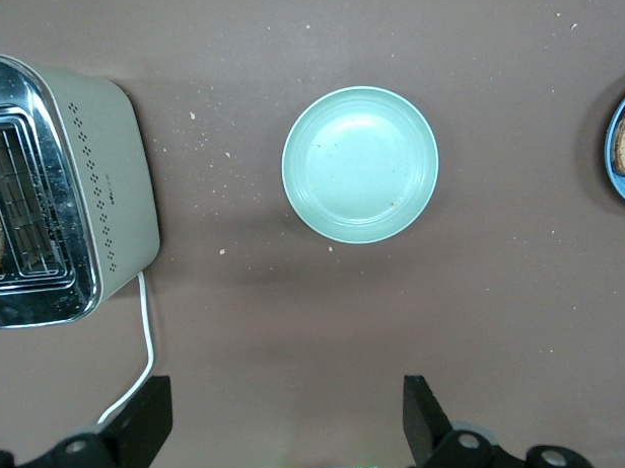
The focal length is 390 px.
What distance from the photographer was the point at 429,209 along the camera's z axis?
53.7 cm

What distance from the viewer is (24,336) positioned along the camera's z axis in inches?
23.18

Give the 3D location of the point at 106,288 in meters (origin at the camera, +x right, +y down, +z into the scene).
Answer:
(-0.208, 0.055, 0.394)

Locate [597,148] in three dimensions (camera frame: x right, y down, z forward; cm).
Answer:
(37.7, -11.3, 51.4)

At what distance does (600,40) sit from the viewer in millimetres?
480

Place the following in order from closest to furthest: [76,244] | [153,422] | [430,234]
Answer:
[153,422] < [76,244] < [430,234]

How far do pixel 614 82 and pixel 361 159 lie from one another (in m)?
0.332

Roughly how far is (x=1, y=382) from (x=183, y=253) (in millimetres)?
370

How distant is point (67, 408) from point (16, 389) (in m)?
0.082

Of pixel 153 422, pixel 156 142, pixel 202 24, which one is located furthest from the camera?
pixel 156 142

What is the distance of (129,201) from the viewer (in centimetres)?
44.7

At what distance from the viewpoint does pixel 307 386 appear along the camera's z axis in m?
0.611

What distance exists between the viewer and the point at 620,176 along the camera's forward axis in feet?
1.695

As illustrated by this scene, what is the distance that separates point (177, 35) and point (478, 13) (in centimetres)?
36.8

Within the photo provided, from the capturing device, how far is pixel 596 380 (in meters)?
0.608

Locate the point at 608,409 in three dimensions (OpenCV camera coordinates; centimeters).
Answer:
(47.3, 28.2, 62.2)

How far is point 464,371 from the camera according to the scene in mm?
604

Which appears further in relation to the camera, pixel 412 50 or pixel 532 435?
pixel 532 435

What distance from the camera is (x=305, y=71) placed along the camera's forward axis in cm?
49.0

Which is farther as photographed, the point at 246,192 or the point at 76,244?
the point at 246,192

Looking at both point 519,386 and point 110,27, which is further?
point 519,386

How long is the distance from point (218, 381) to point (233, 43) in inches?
19.07

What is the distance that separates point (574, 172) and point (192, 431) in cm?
69.0
